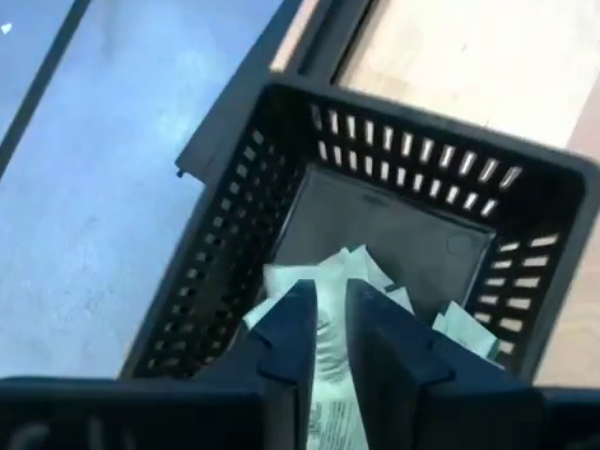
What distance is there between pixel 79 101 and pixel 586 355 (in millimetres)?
1527

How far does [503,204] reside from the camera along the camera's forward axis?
5.95 inches

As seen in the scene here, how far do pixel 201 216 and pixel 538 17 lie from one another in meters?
0.169

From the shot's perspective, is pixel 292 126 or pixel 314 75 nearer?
pixel 292 126

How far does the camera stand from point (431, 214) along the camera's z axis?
0.175m

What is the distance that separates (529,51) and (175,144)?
1.134 m

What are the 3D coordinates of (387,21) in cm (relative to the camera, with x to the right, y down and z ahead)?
(4.2, -9.8, 19.9)

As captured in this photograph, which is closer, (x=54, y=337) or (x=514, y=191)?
(x=514, y=191)

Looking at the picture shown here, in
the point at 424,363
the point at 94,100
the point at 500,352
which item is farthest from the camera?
the point at 94,100

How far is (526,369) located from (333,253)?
0.284 ft

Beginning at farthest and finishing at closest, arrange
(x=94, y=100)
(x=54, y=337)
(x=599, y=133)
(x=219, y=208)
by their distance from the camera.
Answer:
1. (x=94, y=100)
2. (x=54, y=337)
3. (x=599, y=133)
4. (x=219, y=208)

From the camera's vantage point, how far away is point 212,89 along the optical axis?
3.985 feet

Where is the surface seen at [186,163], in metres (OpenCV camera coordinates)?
(-0.171, -0.092, 0.612)

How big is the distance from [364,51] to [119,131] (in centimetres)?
124.9

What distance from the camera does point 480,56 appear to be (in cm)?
18.7

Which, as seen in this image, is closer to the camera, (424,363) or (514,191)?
(424,363)

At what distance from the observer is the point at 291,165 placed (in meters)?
0.177

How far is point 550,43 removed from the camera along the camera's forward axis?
0.181 metres

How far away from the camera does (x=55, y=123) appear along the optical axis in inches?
53.10

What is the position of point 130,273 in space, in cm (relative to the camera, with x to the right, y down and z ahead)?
(-48.2, 13.7, 114.6)

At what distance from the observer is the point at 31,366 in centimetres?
117.6

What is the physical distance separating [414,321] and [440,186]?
92 mm

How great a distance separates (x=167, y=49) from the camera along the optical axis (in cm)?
129.5
